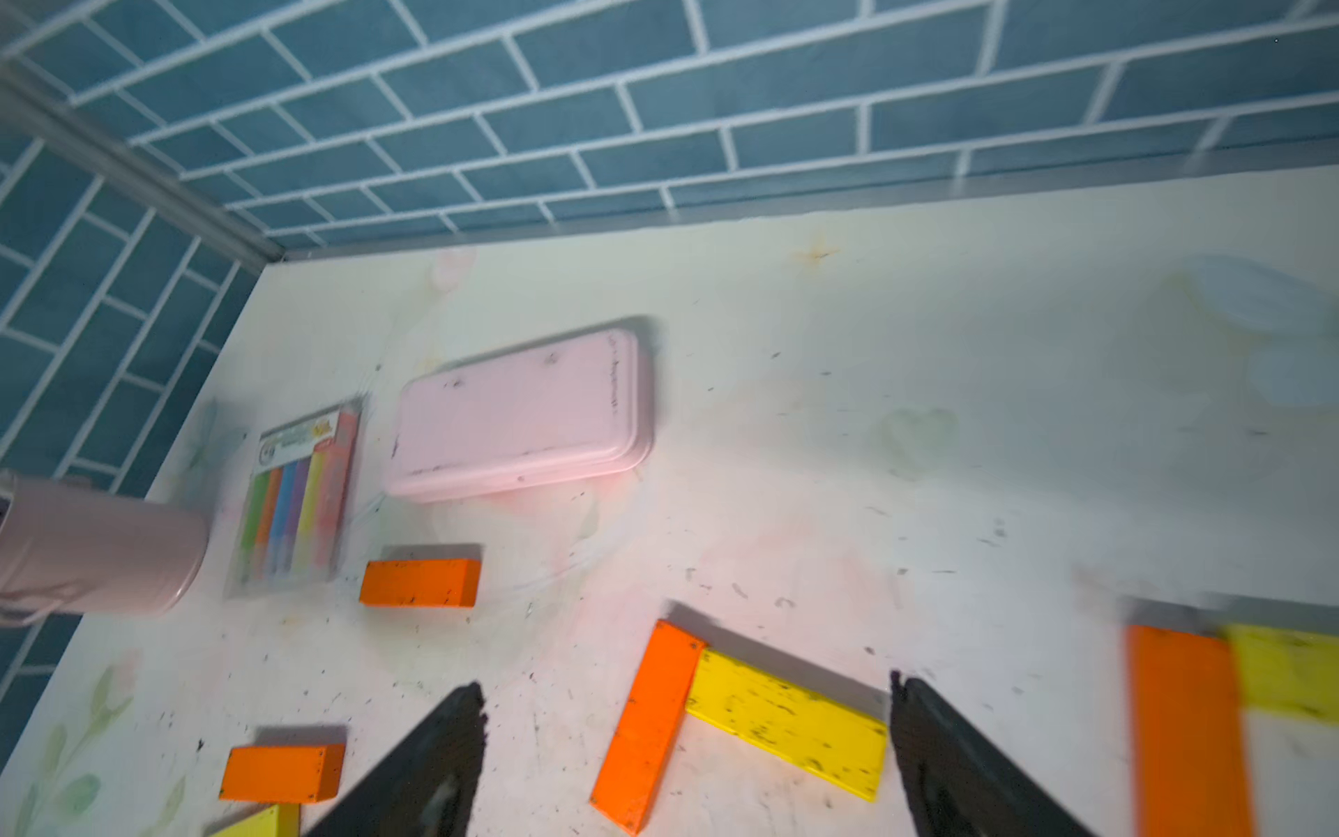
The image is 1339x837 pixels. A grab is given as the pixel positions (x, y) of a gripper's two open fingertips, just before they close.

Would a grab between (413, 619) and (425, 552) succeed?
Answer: Yes

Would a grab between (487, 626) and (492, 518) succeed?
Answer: No

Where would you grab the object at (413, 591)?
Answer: [[416, 624], [432, 548]]

